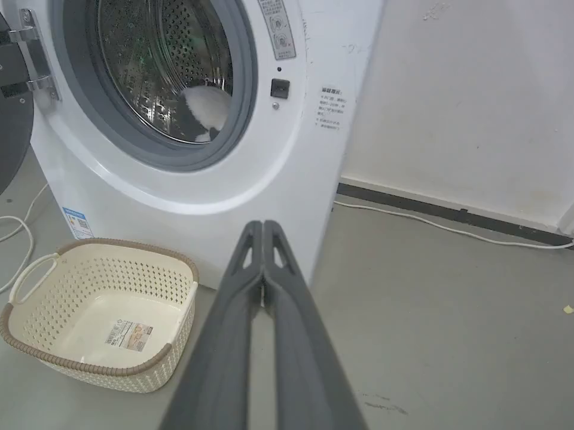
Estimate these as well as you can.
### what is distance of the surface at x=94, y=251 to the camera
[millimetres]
Around 570 millimetres.

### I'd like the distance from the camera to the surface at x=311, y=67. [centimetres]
Around 32.5 centimetres.

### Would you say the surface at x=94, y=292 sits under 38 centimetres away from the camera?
Nope.

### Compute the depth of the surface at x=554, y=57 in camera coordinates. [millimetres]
Around 682 millimetres.

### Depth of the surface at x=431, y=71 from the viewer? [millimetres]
Around 759 millimetres.

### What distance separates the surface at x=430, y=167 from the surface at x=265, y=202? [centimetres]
Around 65.0 centimetres.

